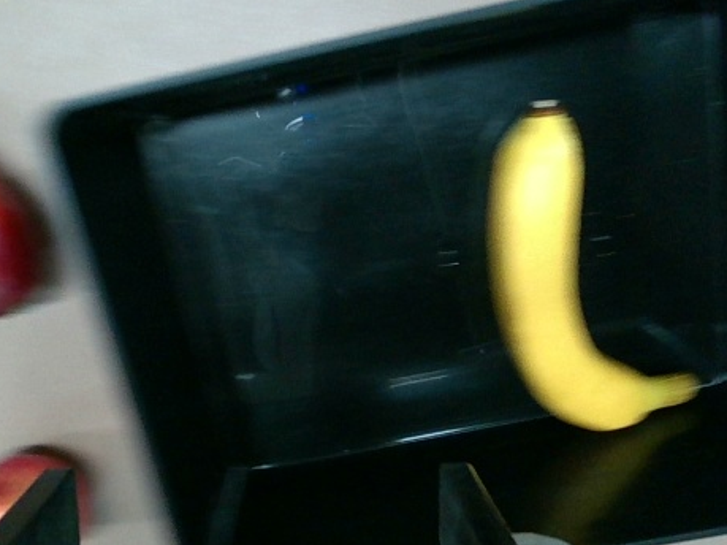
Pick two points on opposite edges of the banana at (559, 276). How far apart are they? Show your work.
Real size: about 16.8 cm
Edge pixels: (498, 148), (632, 425)
Size in pixels = sqrt((632 - 498)^2 + (425 - 148)^2) = 308 px
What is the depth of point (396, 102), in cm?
31.9
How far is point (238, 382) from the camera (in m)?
0.362
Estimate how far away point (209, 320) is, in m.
0.352
